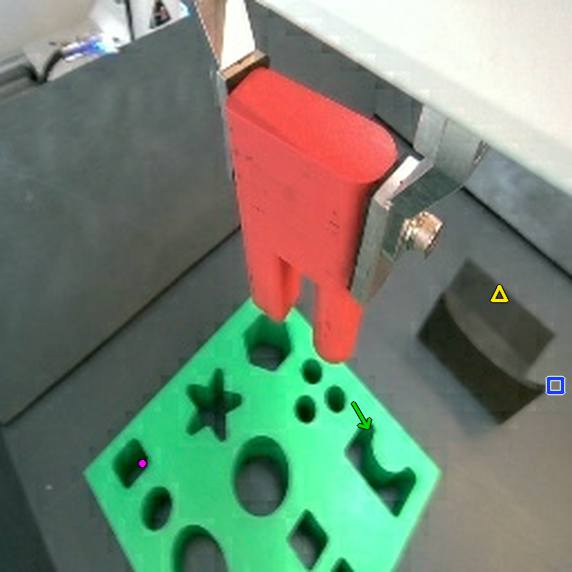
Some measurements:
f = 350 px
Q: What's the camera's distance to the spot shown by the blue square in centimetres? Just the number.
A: 42.7
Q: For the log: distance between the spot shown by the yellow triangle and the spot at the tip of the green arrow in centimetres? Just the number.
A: 23.3
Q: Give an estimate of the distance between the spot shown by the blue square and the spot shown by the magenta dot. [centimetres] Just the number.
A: 48.6
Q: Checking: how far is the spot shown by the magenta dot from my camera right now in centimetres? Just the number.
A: 34.9
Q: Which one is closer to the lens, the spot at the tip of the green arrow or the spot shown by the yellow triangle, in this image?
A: spot at the tip of the green arrow
